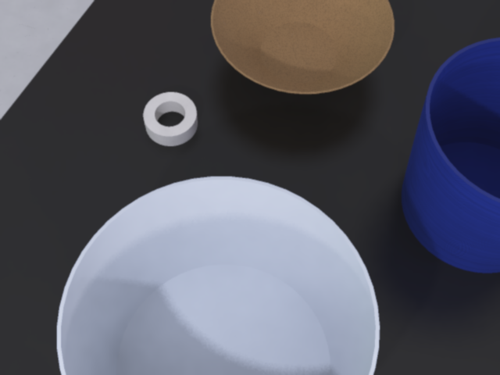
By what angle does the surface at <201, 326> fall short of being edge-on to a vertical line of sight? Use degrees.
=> 90
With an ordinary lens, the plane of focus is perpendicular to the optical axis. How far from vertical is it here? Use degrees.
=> 62
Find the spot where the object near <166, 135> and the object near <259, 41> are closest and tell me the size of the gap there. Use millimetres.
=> 59
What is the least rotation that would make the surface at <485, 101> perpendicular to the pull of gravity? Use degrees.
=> 86
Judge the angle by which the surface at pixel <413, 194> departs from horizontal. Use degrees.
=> 85
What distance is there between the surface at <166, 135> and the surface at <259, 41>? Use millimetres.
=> 163
